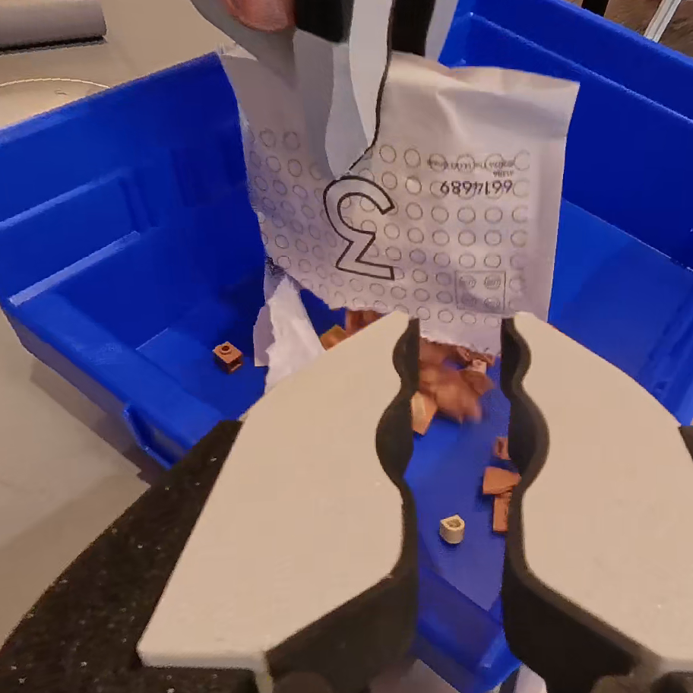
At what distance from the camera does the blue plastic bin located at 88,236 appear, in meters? Approx. 0.24 meters
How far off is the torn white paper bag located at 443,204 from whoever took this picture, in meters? Approx. 0.20 meters
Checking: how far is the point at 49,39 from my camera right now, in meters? Approx. 0.43 meters
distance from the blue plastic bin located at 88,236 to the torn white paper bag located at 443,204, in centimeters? Approx. 13 centimeters
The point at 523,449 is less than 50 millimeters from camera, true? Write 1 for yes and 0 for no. 0
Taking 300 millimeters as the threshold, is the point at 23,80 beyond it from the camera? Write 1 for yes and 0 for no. 1
